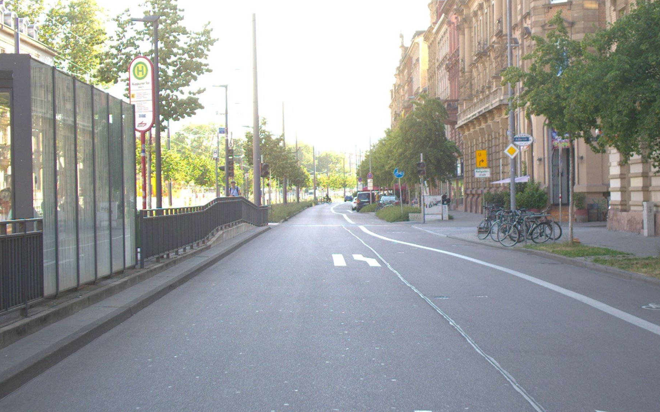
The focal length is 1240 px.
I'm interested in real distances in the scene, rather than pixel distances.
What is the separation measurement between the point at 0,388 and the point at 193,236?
57.5 feet

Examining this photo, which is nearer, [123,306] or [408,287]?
[123,306]

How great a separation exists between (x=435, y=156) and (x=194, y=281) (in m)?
52.2

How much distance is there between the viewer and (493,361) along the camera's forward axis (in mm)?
11559

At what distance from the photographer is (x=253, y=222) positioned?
45.1m

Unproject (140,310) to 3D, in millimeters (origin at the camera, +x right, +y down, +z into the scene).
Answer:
(-2286, 1258, 15007)

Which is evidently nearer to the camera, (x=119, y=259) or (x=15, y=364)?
(x=15, y=364)

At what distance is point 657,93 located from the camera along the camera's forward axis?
2254 centimetres

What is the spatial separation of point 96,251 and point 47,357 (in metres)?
5.70

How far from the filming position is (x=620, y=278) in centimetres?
2382

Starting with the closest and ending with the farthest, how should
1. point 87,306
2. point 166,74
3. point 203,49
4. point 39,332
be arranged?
point 39,332, point 87,306, point 166,74, point 203,49

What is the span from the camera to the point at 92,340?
12.1 metres

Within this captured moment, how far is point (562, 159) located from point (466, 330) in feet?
149

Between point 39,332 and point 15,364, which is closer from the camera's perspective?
point 15,364

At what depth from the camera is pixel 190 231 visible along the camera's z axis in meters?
25.7

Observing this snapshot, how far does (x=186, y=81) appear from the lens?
25315mm

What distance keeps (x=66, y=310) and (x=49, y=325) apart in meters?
1.03

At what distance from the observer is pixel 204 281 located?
21512 mm

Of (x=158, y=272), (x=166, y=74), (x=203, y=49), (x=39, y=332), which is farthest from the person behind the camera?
(x=203, y=49)

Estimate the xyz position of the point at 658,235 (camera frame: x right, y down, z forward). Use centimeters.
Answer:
(979, 88, 3695)

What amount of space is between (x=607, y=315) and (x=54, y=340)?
770 centimetres

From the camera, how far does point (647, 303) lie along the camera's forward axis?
18.1 m

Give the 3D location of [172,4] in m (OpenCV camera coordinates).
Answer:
(-3.28, -4.17, 25.81)
